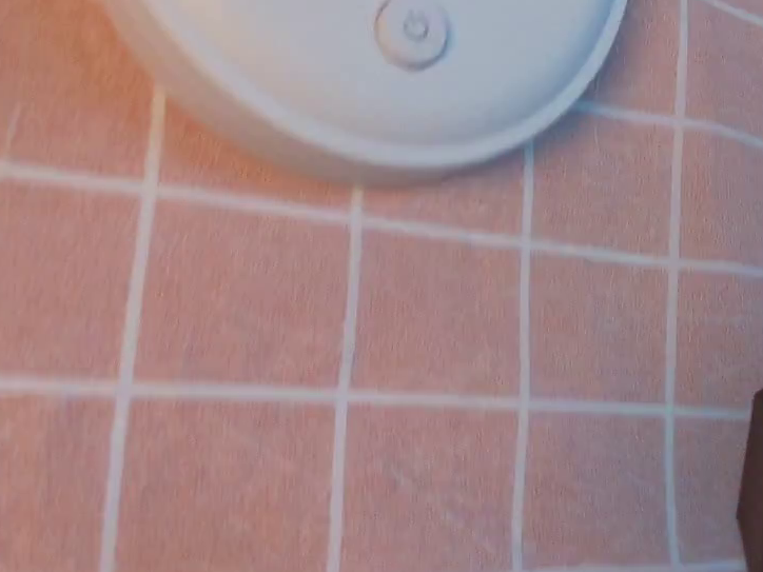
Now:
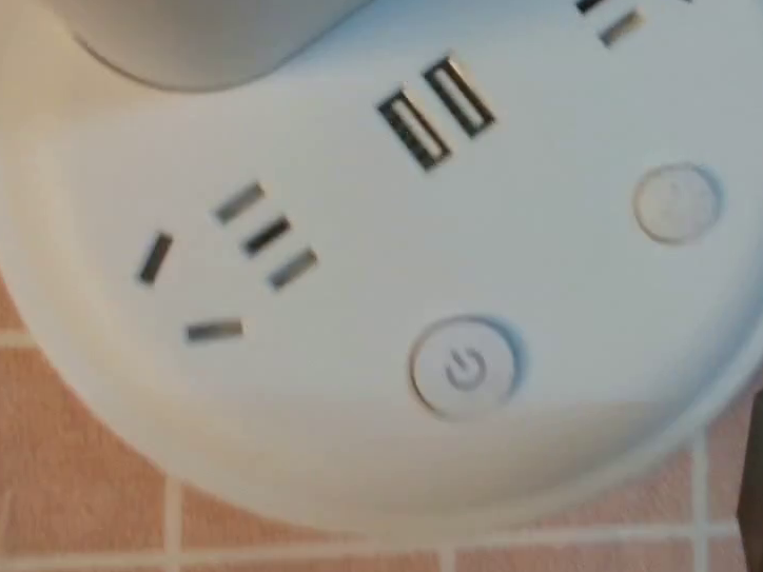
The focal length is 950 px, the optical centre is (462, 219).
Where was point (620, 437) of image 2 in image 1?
[502, 98]
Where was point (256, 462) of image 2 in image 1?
[269, 55]
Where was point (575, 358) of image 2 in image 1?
[481, 35]
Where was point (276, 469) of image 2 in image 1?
[282, 63]
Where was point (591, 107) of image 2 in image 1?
out of view
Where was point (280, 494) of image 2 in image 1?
[282, 83]
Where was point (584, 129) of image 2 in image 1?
out of view
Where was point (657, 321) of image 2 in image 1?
[531, 25]
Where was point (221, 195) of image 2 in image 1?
out of view
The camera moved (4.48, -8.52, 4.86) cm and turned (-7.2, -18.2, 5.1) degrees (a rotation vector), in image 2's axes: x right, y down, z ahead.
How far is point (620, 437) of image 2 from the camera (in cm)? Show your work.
Match in image 1: (502, 98)
Lens distortion: small
Without the rotation = (502, 98) rotated by (7.2, 18.2, -5.1) degrees = (806, -57)
Shift in y = -57 − 437 = -494 px
Pixels from centre = -57 − 219 = -276 px
Depth = (focal length × move down − pixels from centre × move ahead) / shift = (950 × (-8.52) − (-276) × 4.86) / (-494) = (-8094 − (-1341.36)) / (-494) = -6752.64 / (-494) = 13.7 cm
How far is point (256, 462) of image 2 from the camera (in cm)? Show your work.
Match in image 1: (269, 55)
Lens distortion: small
Without the rotation = (269, 55) rotated by (7.2, 18.2, -5.1) degrees = (553, -64)
Shift in y = -64 − 462 = -526 px
Pixels from centre = -64 − 219 = -283 px
Depth = (focal length × move down − pixels from centre × move ahead) / shift = (950 × (-8.52) − (-283) × 4.86) / (-526) = (-8094 − (-1375.38)) / (-526) = -6718.62 / (-526) = 12.8 cm
